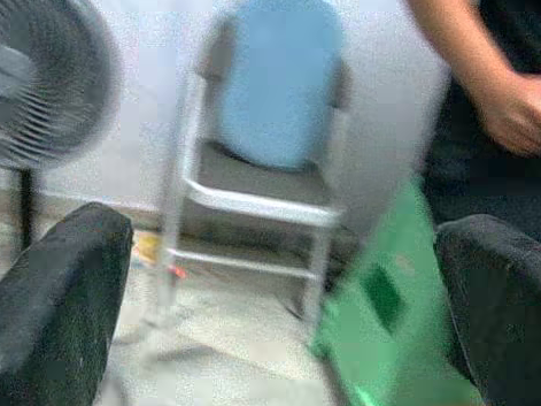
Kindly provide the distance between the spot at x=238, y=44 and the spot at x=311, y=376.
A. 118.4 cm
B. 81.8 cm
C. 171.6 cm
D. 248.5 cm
B. 81.8 cm
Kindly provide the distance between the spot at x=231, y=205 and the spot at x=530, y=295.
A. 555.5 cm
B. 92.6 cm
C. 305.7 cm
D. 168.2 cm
B. 92.6 cm
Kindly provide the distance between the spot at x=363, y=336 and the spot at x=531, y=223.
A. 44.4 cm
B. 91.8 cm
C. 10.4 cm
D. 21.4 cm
A. 44.4 cm
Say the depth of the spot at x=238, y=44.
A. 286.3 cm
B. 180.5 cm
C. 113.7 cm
C. 113.7 cm
